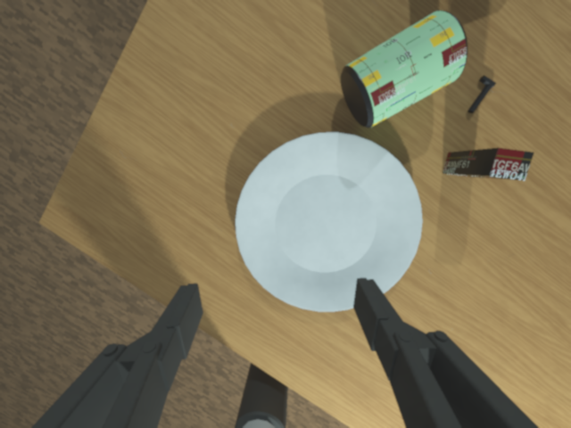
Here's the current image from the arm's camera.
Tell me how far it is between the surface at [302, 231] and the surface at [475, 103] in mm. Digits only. 275
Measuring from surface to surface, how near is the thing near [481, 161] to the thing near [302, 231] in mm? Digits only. 47
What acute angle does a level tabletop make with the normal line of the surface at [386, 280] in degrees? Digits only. 68
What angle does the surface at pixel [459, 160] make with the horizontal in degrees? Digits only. 90
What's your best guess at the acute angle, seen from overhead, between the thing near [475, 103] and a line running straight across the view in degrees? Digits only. 60
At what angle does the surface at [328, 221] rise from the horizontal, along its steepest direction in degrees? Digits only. 0
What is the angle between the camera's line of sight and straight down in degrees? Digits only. 12
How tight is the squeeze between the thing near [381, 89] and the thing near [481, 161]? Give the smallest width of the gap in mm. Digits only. 79
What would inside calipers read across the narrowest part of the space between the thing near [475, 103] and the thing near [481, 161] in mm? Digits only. 51
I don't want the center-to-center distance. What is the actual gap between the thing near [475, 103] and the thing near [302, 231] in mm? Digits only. 110
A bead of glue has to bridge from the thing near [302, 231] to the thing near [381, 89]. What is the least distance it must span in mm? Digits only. 13
